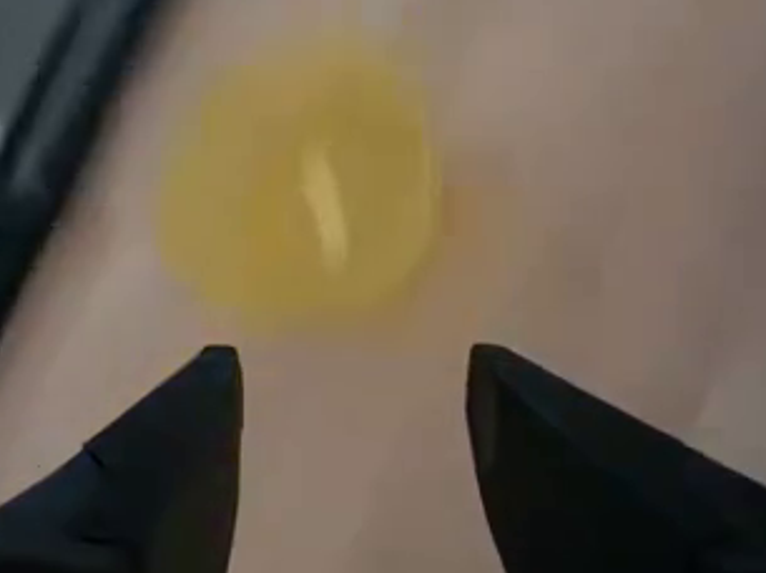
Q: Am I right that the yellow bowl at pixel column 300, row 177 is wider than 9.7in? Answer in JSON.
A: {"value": false}
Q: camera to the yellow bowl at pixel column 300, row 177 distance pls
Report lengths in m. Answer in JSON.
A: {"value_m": 0.370}
